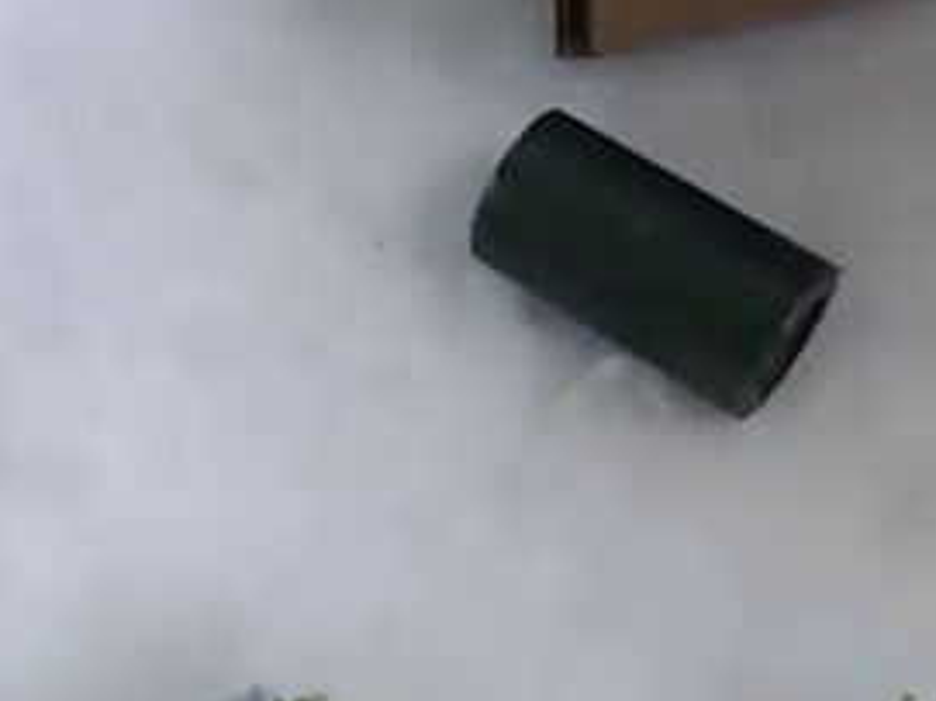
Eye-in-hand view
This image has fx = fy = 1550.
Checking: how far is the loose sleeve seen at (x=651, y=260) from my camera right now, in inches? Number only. 6.4
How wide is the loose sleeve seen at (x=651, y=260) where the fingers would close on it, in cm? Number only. 1.9
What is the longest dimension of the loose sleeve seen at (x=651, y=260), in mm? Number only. 38
